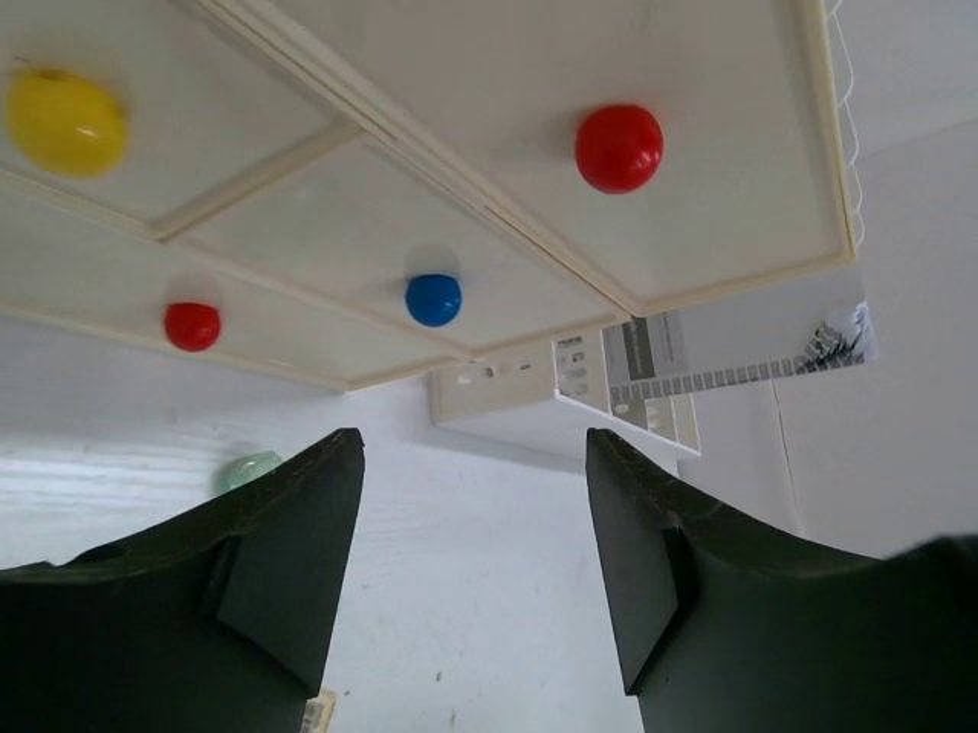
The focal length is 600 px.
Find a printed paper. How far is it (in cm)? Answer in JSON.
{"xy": [673, 359], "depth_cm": 45.3}
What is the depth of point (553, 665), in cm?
44.7
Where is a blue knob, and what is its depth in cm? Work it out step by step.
Pixel: (434, 300)
Edges: (405, 300), (462, 300)
Size in the image = 462 − 405 = 57 px
True size ≈ 1.9 cm
Depth = focal length × true size ÷ size in the image = 600 × 1.9 ÷ 57 = 20.0 cm
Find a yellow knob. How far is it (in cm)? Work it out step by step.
Pixel: (66, 122)
Edges: (53, 173), (78, 75)
Size in the image = √((78 − 53)² + (173 − 75)²) = 101 px
True size ≈ 1.9 cm
Depth = focal length × true size ÷ size in the image = 600 × 1.9 ÷ 101 = 11.3 cm
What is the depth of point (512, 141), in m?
0.134
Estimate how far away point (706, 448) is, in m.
0.823
